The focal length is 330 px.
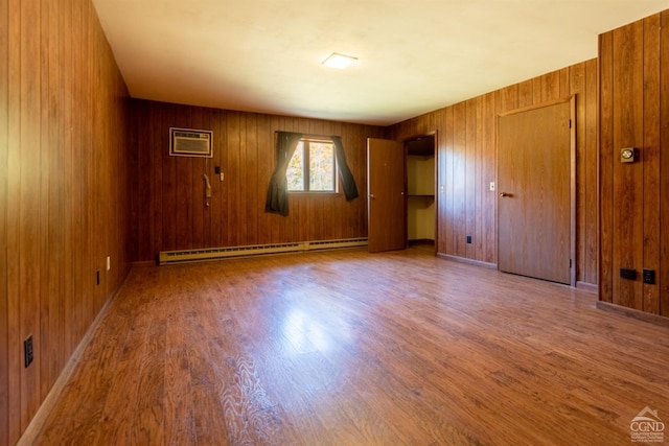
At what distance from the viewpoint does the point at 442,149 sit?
5.31 metres

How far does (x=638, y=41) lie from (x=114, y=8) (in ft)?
13.3

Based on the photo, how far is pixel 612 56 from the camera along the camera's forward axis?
2.79 metres

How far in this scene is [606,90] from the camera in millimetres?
2820

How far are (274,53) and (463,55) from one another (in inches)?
73.9

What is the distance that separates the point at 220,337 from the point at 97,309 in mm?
1047

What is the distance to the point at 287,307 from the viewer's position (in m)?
2.87

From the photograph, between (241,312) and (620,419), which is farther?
(241,312)

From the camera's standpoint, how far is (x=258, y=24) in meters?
2.71

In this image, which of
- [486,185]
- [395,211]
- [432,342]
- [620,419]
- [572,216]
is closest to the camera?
[620,419]

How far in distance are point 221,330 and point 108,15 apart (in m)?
2.54

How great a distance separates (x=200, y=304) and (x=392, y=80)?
10.8ft

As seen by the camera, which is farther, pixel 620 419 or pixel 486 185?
pixel 486 185

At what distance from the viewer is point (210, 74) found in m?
3.79

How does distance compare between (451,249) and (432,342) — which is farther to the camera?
(451,249)

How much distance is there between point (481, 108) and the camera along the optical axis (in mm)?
4617

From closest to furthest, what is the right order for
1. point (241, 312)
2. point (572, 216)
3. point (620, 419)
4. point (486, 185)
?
point (620, 419)
point (241, 312)
point (572, 216)
point (486, 185)

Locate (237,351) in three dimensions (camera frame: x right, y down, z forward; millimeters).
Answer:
(-588, 781, 2031)

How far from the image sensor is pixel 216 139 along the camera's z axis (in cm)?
522

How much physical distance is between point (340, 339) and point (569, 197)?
9.94 ft

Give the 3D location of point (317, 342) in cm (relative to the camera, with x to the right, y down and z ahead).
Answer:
(-11, 77, 217)

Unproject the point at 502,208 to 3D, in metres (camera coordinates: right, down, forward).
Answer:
(2.17, -0.19, 4.32)

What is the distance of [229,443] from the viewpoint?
124 cm
